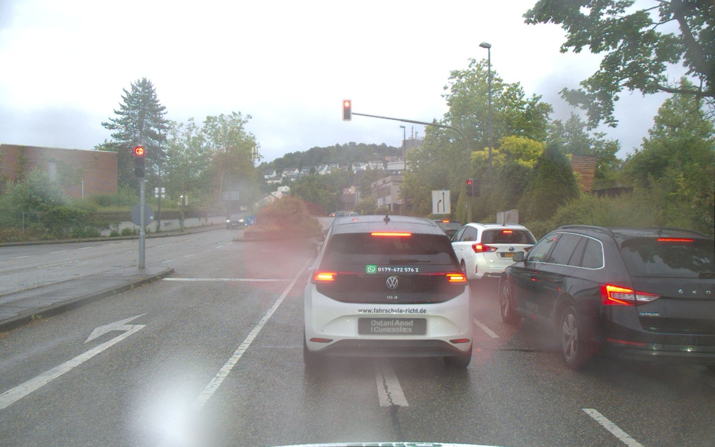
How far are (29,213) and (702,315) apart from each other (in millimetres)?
42952

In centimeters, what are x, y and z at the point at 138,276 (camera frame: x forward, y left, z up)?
(1413, 528, -128)

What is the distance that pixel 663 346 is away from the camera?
5.44 metres

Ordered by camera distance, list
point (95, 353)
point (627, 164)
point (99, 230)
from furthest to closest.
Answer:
point (99, 230) > point (627, 164) > point (95, 353)

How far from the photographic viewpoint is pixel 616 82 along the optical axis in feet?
49.4

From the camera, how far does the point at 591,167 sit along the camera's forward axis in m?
62.1

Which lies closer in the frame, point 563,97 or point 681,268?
point 681,268

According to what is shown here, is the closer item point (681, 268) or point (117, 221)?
point (681, 268)

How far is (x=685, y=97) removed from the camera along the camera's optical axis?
1533 cm

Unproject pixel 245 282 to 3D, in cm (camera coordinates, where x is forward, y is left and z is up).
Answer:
(1433, 280, -141)

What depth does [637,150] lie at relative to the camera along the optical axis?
23902 millimetres

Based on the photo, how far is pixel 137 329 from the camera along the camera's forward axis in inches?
325

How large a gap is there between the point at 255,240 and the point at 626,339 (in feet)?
98.9

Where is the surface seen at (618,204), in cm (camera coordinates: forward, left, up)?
(2111, -896, 53)

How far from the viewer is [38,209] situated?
40280mm

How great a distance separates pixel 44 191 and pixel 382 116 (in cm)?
2547

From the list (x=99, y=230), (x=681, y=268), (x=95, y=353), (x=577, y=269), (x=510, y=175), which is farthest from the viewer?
(x=99, y=230)

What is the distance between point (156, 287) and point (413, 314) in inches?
361

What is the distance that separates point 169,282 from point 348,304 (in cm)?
943

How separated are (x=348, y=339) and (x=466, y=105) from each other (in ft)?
168

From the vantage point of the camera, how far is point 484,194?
3242 cm

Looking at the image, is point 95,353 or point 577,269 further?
point 95,353

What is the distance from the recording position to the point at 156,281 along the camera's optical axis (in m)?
14.3
